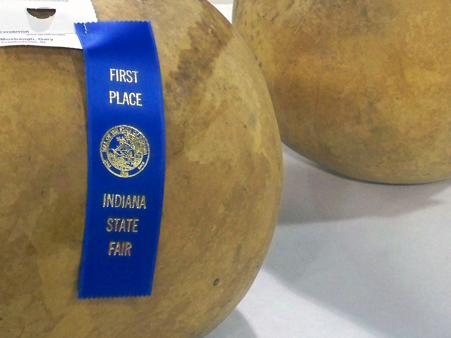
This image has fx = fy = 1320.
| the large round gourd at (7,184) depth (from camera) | 924 mm. |
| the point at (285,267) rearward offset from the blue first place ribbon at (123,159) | 288 mm. |
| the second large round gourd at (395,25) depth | 1189 mm. |
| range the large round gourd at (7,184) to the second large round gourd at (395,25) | 416 mm. |
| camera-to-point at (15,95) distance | 937 mm. |
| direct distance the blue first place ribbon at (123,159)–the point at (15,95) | 89 mm. |
